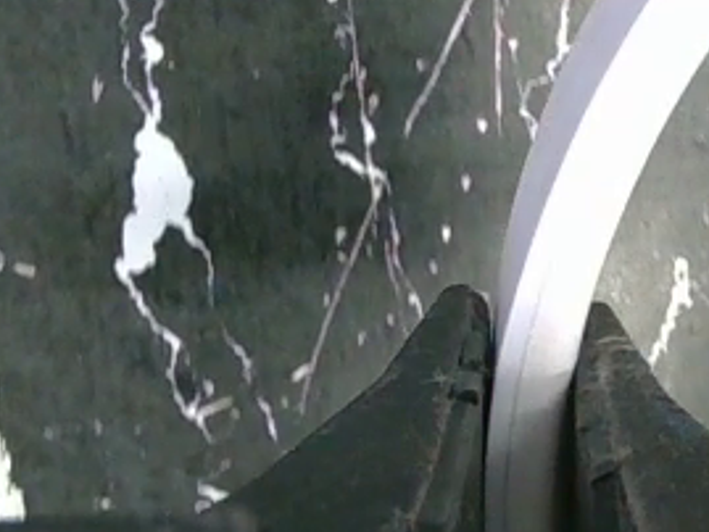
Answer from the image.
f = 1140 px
Which one is more in the foreground, the point at (578, 364) or the point at (188, 46)?
Answer: the point at (578, 364)
What distance separates the point at (72, 338) from the camera?
Answer: approx. 0.226m
How much is the distance from the point at (48, 438) to the point at (578, 364)?
Answer: approx. 0.142m
Give me the range from the camera to the point at (177, 240).
Answer: approx. 0.219m
